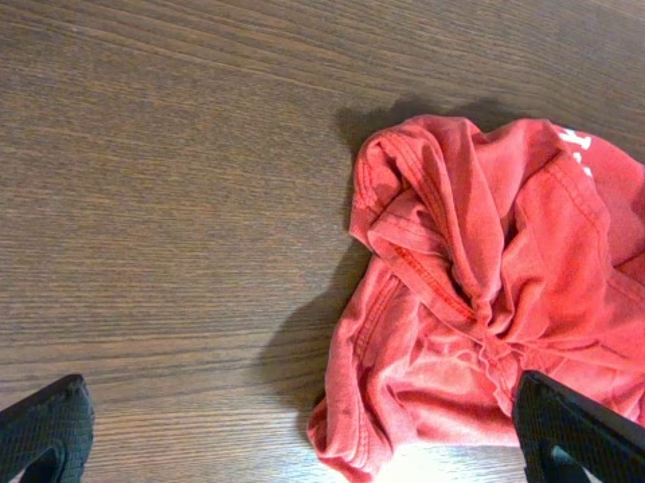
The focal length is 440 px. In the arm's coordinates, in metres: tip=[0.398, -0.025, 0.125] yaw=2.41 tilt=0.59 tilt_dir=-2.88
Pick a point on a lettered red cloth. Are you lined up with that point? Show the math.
Lettered red cloth: pixel (524, 230)
Where the gripper would land: (211, 314)
Gap right in the picture ≈ 0.174 m
Gap up in the picture ≈ 0.046 m
Picture right, in the arm's axes = (cos(yaw), sin(yaw)) = (cos(2.41), sin(2.41)) = (-0.744, 0.668)
Picture up, in the arm's axes = (-sin(yaw), cos(yaw)) = (-0.668, -0.744)
Move = gap right × picture right + gap up × picture up = 0.174 × (-0.744, 0.668) + 0.046 × (-0.668, -0.744) = (-0.160, 0.082) m
Goal = tip + move = (0.398, -0.025) + (-0.160, 0.082) = (0.238, 0.057) m
Distance to move = √((-0.160)² + 0.082²) = 0.180 m
Lined up (within 0.02 m)? 0.180 ≥ 0.02, so no
